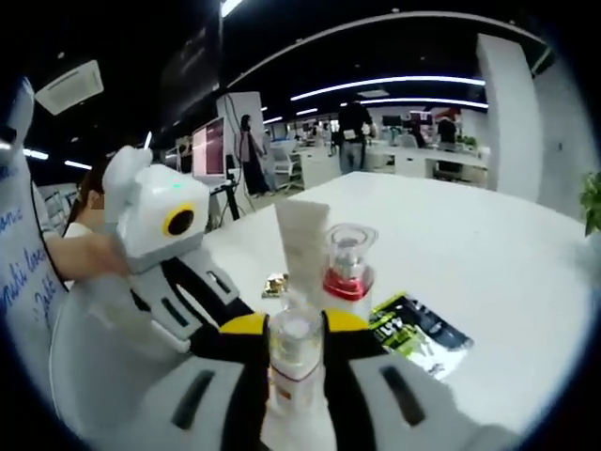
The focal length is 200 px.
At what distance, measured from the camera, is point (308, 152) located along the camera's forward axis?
292.1cm

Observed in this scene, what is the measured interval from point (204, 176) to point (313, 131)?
4.426 meters

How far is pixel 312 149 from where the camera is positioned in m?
2.908

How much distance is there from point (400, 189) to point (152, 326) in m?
0.889

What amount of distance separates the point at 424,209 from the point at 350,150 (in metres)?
1.884

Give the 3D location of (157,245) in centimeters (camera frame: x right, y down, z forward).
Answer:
(-9.7, 1.4, 10.9)

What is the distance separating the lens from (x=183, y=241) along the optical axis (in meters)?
0.135

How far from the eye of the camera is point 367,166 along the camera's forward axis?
2.387m

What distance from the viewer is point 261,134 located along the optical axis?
3.596m

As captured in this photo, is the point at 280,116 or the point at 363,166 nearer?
the point at 363,166

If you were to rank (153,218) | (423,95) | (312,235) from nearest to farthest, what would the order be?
(153,218) < (312,235) < (423,95)

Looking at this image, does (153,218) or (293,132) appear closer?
(153,218)

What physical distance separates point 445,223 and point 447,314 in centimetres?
33.7

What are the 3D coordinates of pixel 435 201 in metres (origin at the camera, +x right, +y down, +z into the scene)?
(0.499, -0.085, 0.593)

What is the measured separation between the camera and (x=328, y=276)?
0.160 m

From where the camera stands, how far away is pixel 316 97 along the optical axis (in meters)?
4.351

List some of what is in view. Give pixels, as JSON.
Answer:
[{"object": "small clear bottle", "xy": [292, 362]}]

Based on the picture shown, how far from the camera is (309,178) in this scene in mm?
3075
